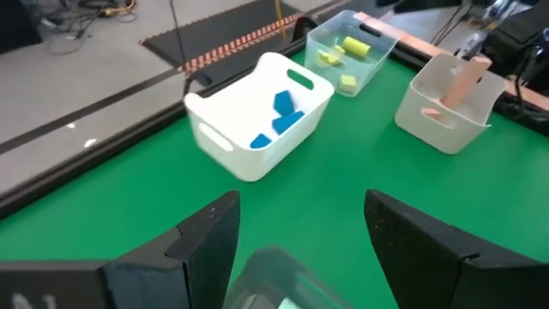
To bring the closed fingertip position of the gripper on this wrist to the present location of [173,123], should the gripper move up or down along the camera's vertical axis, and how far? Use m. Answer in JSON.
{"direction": "up", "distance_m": 0.073}

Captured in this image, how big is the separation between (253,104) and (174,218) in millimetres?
235

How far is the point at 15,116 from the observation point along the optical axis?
144.9cm

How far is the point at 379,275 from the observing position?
0.336 metres

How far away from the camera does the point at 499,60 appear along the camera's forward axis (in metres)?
0.542

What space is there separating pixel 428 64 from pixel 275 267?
470 millimetres

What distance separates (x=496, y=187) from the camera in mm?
455

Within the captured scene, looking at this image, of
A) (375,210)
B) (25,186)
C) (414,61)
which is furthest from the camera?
(414,61)

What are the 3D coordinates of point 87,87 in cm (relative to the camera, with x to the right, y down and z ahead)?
(-113.4, -41.8, 164.4)

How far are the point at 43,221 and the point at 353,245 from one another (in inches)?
14.78

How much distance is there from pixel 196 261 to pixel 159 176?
34.7 centimetres

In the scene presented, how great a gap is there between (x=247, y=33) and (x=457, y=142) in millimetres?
2069

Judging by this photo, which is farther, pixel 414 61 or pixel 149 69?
pixel 149 69

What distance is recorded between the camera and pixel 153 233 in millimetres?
331

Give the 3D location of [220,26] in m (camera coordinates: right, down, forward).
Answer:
(-0.452, -1.059, 2.236)

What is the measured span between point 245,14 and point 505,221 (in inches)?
98.67

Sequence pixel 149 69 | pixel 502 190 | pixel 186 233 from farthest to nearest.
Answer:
pixel 149 69 > pixel 502 190 > pixel 186 233

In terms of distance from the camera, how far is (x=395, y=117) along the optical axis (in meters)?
0.510

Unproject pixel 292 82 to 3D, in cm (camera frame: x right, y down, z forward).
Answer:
(2.7, -12.5, 46.7)

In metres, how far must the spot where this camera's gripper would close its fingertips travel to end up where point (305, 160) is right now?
0.330

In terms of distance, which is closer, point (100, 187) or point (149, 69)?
point (100, 187)

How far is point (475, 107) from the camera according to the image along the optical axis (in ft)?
1.820

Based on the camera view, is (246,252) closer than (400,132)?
Yes

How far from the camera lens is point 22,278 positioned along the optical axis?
0.116 feet

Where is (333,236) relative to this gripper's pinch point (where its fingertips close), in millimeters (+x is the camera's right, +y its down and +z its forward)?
(63, 84, 252)

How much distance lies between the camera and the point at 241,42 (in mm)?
2121

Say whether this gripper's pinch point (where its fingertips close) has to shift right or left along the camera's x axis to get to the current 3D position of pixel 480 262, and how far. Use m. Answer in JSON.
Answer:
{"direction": "right", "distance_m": 0.031}
